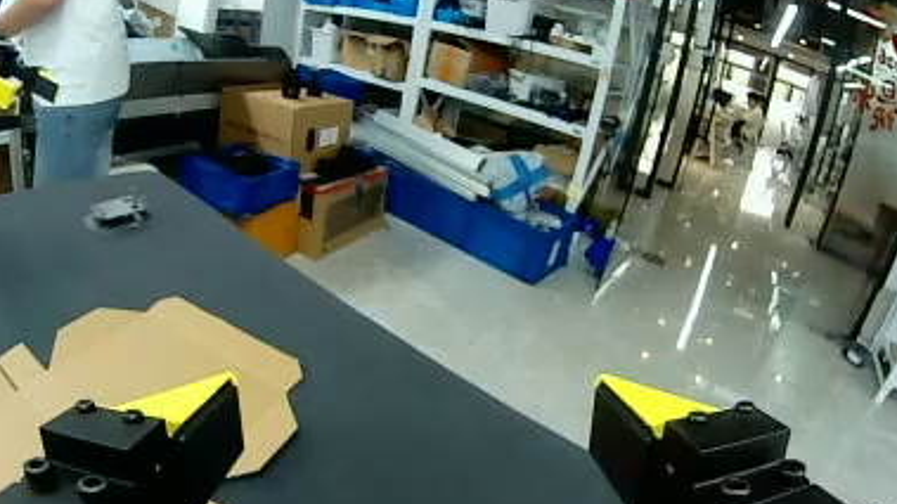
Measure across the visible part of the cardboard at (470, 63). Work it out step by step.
True span ≈ 47.8 cm
Opposite edges: (429, 63), (510, 63)
Apparent span = 510 - 429 = 81 px
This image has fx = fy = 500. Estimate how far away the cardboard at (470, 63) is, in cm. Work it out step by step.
Distance from the camera = focal length × true span / apparent span = 500 × 47.8 / 81 = 295.1 cm
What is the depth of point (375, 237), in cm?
244.7
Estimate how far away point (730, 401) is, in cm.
156.7
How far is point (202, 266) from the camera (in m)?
0.591
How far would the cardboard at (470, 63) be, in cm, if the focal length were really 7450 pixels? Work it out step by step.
Distance from the camera = focal length × true span / apparent span = 7450 × 47.8 / 81 = 4396.4 cm
